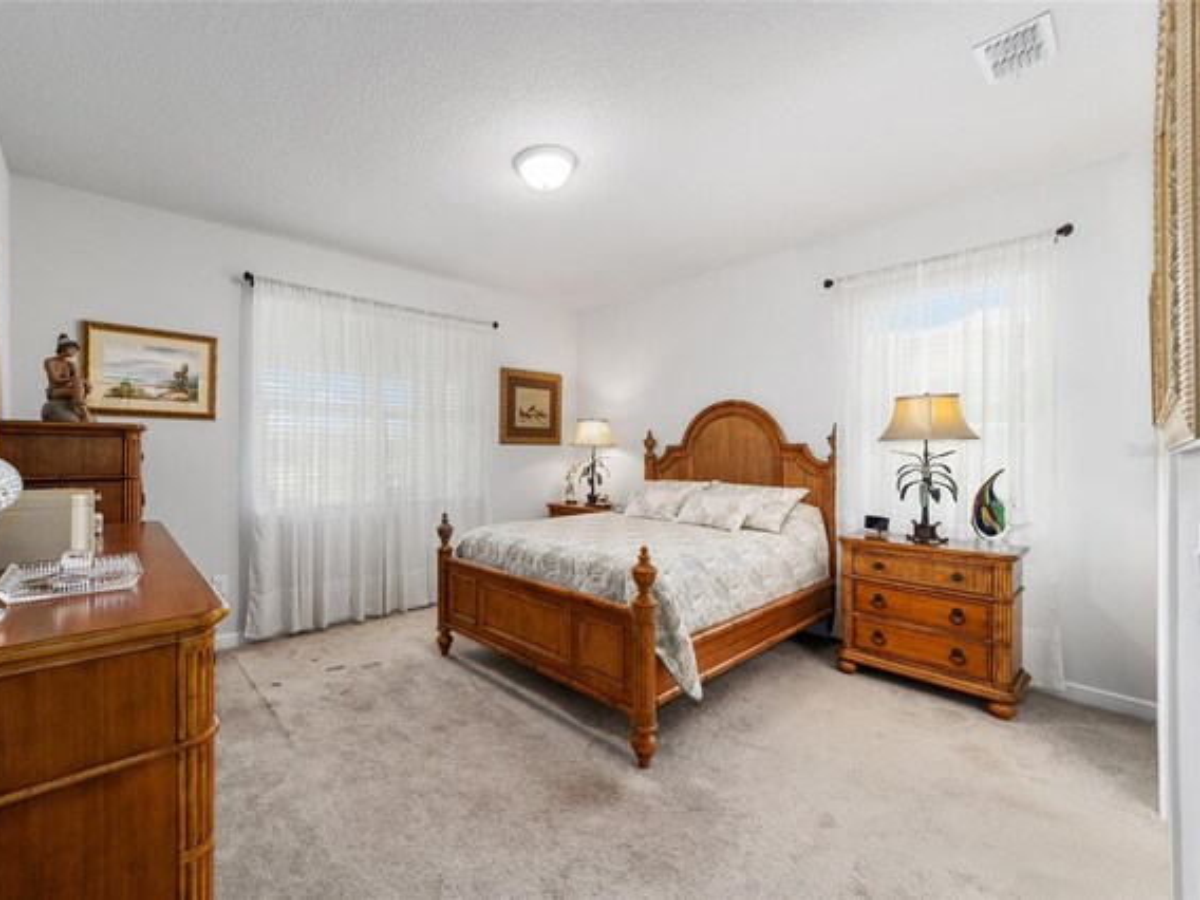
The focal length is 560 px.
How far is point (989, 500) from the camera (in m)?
2.844
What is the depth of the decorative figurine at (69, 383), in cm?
240.0
